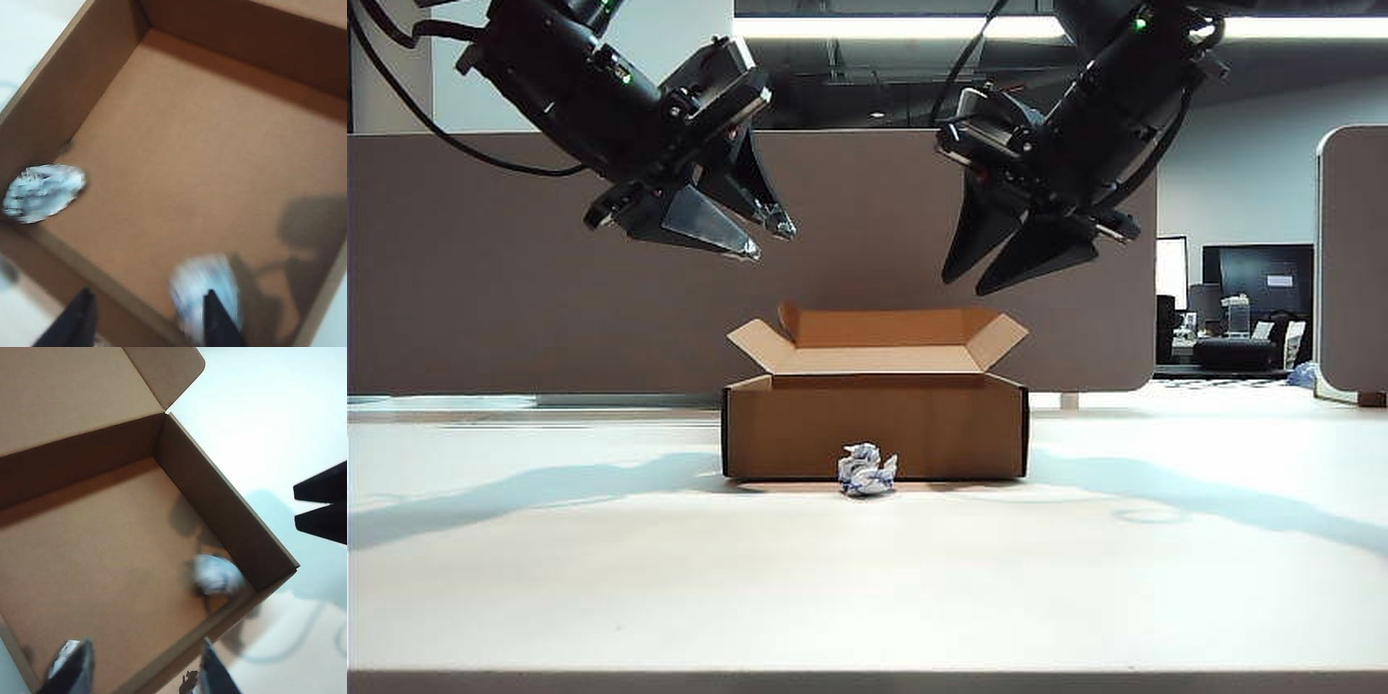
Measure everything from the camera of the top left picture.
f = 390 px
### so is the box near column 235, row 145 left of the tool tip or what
no

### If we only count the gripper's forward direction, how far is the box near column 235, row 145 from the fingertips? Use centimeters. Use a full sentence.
Looking down the gripper's axis, the fingertips are behind the box near column 235, row 145 by 15.9 cm.

